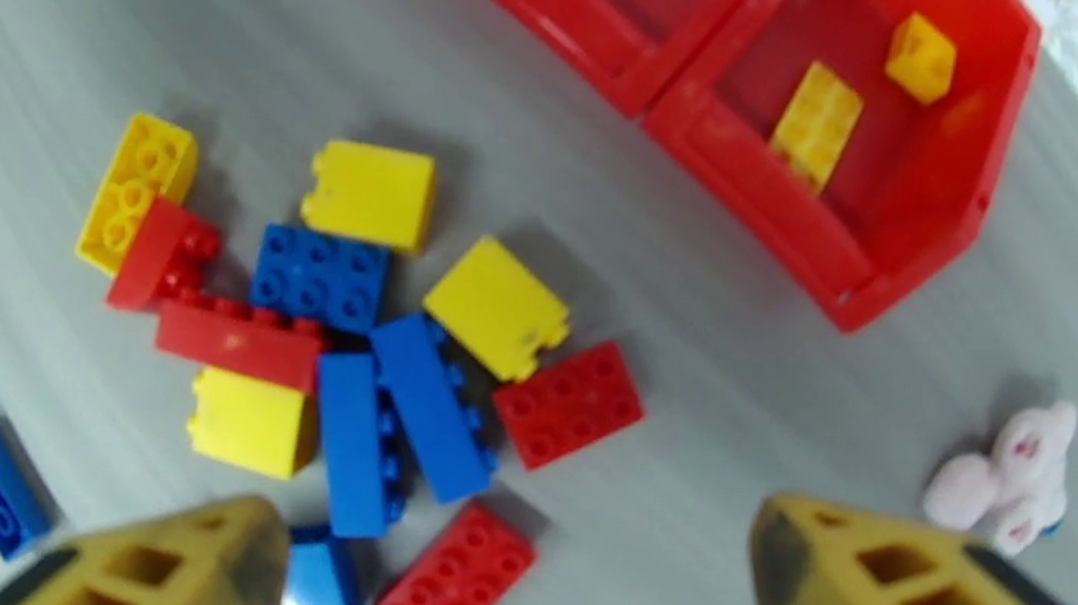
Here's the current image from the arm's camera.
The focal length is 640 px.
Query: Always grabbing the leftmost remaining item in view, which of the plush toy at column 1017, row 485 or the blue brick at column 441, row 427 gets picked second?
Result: the plush toy
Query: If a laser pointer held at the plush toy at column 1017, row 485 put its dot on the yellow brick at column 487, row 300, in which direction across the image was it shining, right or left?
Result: left
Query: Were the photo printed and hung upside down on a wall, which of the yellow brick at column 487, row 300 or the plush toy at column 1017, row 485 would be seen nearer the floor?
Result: the yellow brick
